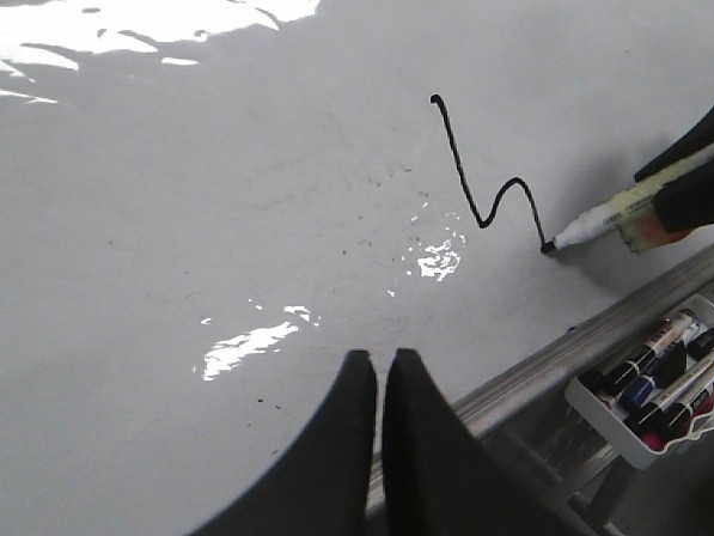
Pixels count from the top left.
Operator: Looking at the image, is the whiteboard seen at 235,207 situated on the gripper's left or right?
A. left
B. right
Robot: A
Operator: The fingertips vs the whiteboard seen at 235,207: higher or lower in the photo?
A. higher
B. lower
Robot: B
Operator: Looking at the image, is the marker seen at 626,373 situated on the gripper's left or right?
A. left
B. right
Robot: B
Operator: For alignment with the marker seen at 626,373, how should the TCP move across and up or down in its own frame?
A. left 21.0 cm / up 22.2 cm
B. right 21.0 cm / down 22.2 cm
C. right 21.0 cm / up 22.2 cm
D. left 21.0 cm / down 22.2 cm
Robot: B
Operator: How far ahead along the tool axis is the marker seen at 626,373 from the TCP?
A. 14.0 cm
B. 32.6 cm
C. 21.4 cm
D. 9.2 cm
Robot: B
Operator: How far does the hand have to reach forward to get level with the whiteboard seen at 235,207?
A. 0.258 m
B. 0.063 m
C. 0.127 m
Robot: C
